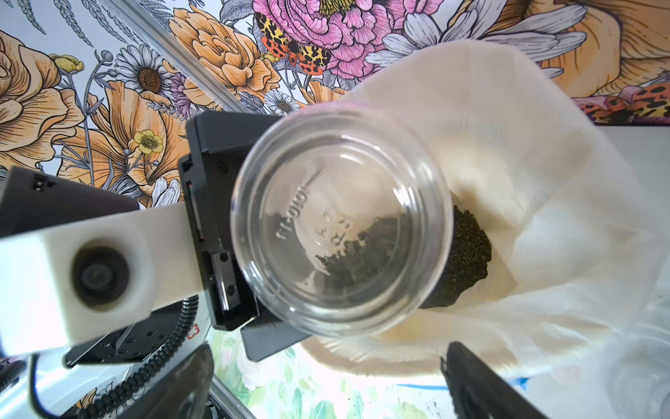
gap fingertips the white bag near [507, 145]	0.245 meters
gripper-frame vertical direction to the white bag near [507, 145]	up
